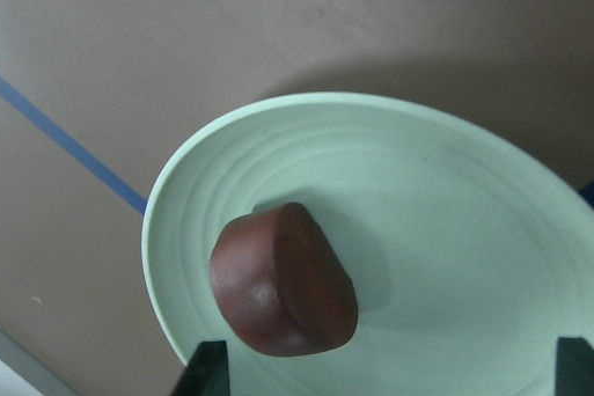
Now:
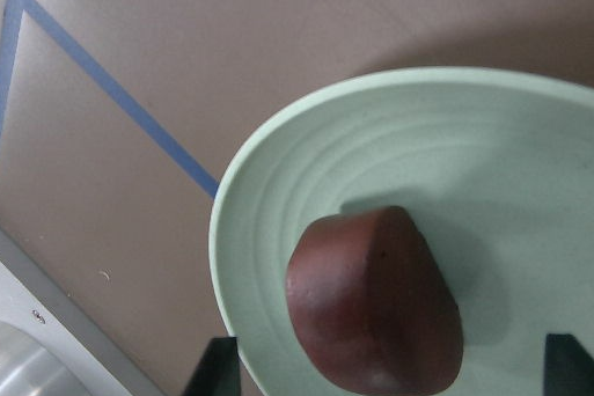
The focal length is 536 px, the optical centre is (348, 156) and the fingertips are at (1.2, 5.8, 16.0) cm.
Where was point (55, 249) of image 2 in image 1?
out of view
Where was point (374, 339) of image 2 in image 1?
[285, 308]
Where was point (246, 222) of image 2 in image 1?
[173, 229]
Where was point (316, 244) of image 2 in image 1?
[232, 237]
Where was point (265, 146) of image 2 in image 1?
[185, 163]
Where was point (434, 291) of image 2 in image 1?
[330, 265]
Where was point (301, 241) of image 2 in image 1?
[220, 237]
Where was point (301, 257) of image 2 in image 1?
[221, 248]
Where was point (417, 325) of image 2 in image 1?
[317, 292]
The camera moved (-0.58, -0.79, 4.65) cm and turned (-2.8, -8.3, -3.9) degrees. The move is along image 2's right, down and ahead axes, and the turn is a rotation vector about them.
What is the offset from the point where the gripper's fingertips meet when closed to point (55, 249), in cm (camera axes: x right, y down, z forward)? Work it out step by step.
Match in image 1: out of view, so can't triangulate
Estimated depth ~ 31.4 cm
Right of the camera = (x - centre x) * depth / focal length = (55 - 348) * 31.4 / 536 = -17.2 cm
Down from the camera = (y - centre y) * depth / focal length = (249 - 156) * 31.4 / 536 = 5.4 cm
From the fingertips = (right, down, depth) - fingertips = (-17.2, 5.4, 31.4) - (1.2, 5.8, 16.0) = (-18.4, -0.4, 15.4) cm
Would closing now pinch that exact spot? no
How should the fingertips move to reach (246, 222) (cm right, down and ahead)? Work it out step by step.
Match in image 1: (173, 229)
Lens distortion: small
Without the rotation = (173, 229) rotated by (2.8, 8.3, 3.9) degrees = (253, 191)
Shift in y = 191 - 222 = -31 px
Pixels from centre = 191 - 156 = 35 px
Depth = (focal length * move down - pixels from centre * move ahead) / shift = (536 * (-0.79) - 35 * 4.65) / (-31) = (-423.44 - 162.75) / (-31) = -586.19 / (-31) = 18.9 cm
Right of the camera = (x - centre x) * depth / focal length = (246 - 348) * 18.9 / 536 = -3.6 cm
Down from the camera = (y - centre y) * depth / focal length = (222 - 156) * 18.9 / 536 = 2.3 cm
From the fingertips = (right, down, depth) - fingertips = (-3.6, 2.3, 18.9) - (1.2, 5.8, 16.0) = (-4.8, -3.5, 2.9) cm
Would closing now pinch that exact spot? no
